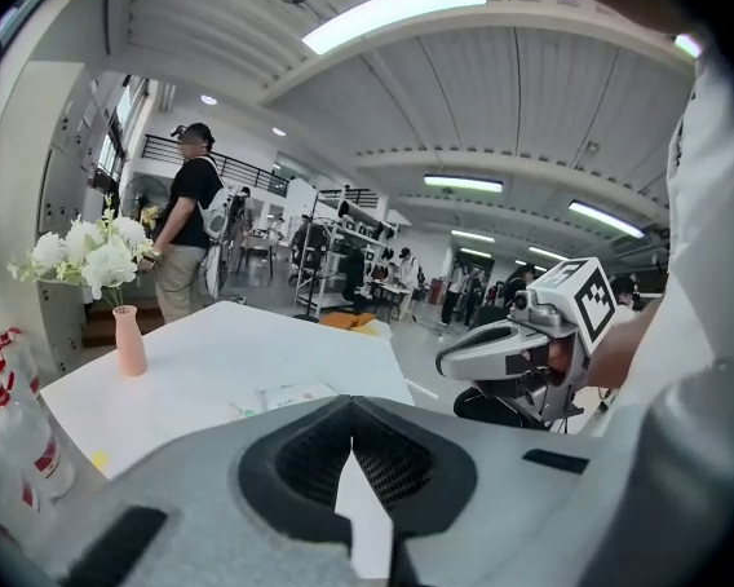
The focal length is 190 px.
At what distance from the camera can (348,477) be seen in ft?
0.712

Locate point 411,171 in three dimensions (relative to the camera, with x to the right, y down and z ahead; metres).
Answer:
(0.851, -2.253, 3.270)

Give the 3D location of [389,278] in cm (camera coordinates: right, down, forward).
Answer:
(49.5, -32.6, 425.4)

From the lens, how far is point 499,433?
2.09 inches

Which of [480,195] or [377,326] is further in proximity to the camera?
[480,195]

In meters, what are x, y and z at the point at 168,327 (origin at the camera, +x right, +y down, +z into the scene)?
(-0.566, 0.096, 0.395)

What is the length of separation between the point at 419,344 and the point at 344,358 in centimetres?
258.7

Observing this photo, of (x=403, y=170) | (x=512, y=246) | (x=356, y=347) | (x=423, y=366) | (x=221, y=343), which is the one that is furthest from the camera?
(x=512, y=246)

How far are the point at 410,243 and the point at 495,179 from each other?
2650mm

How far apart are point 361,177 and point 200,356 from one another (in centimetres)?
424.8

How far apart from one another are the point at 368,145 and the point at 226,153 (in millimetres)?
4409

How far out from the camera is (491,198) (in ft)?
11.472

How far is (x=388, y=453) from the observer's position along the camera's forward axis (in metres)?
0.070

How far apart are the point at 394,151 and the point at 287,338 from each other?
11.514ft

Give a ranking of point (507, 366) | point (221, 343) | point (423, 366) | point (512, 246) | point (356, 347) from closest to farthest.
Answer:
1. point (507, 366)
2. point (221, 343)
3. point (356, 347)
4. point (423, 366)
5. point (512, 246)

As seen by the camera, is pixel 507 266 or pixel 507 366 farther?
pixel 507 266

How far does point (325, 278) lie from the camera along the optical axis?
3.050m

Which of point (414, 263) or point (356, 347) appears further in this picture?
point (414, 263)

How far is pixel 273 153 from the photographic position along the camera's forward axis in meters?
4.514

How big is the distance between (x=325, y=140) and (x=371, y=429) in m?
3.852

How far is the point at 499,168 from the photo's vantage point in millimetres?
2173

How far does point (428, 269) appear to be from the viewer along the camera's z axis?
505.8 cm

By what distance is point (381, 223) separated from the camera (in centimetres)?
390.4
